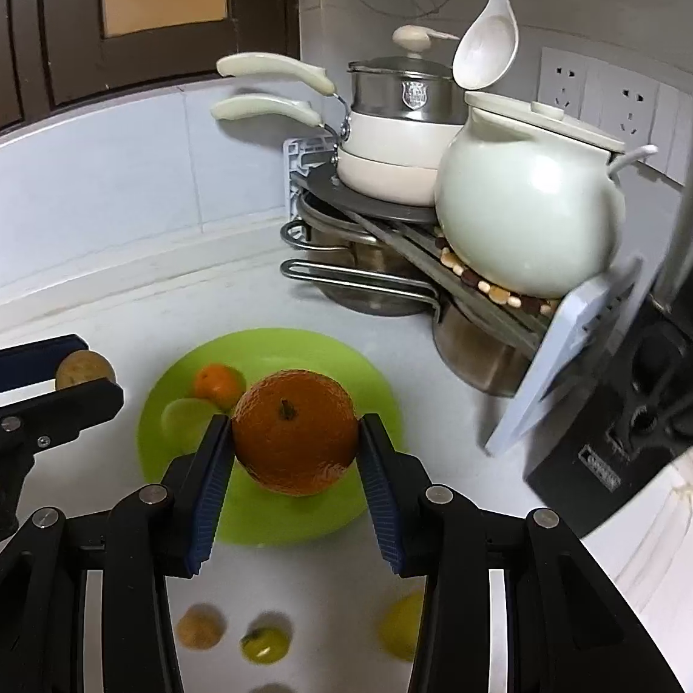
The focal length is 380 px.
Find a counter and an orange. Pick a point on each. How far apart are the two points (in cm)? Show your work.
Counter: pixel (320, 590), depth ≈ 20.6 cm
Orange: pixel (295, 432), depth ≈ 9.9 cm
Gap across the image ≈ 15.4 cm
Depth gap = 20.6 − 9.9 = 10.7 cm
Distance = √(gap across the image² + depth gap²) = √(15.4² + 10.7²) = 18.8 cm
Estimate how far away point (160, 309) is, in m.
0.451
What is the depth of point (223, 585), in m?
0.209
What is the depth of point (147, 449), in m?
0.277
